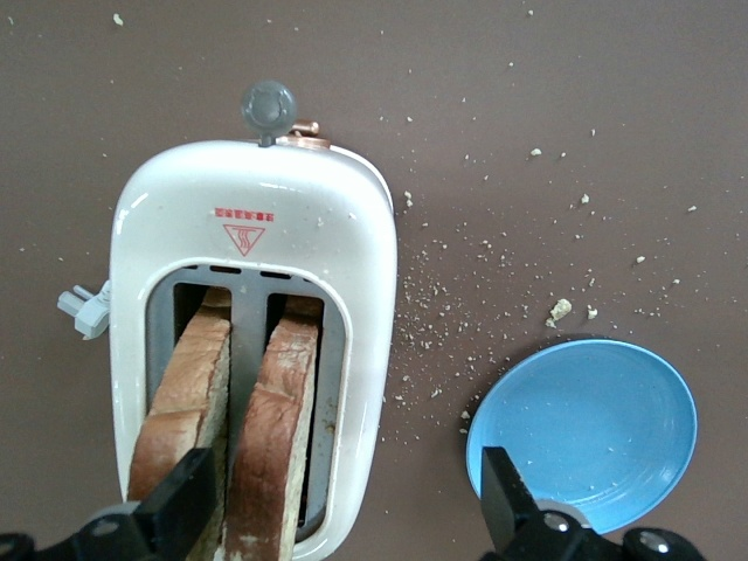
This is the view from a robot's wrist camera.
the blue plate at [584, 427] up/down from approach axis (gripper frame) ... 0.08 meters down
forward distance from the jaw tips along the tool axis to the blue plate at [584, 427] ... 0.23 meters
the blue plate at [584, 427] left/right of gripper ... Right
